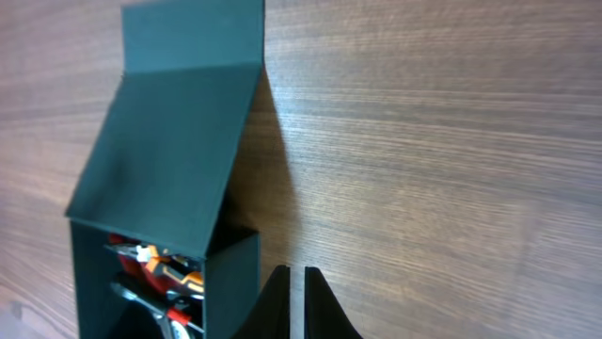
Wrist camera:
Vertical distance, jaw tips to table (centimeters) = 17.4
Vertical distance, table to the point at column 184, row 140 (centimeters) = 3.8
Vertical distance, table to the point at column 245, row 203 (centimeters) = 0.0
